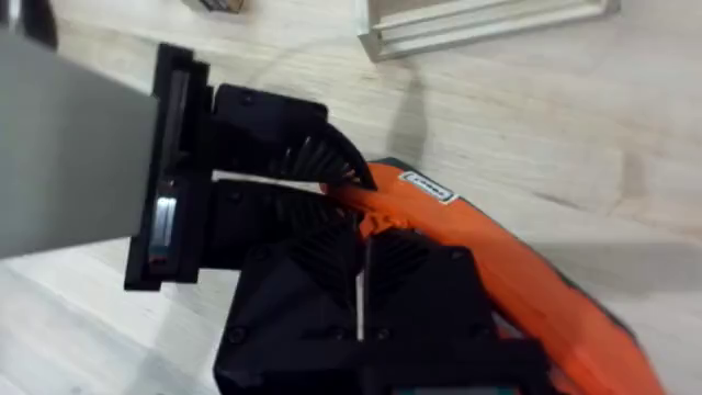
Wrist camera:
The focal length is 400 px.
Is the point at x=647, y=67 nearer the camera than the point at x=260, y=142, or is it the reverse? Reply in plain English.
That's the point at x=260, y=142.

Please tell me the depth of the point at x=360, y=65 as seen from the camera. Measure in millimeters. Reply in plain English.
Around 348 mm.

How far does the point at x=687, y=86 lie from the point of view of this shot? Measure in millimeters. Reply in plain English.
270 mm.

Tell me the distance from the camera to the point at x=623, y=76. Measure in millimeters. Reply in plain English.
It's 283 mm away.

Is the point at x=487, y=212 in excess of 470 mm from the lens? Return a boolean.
False

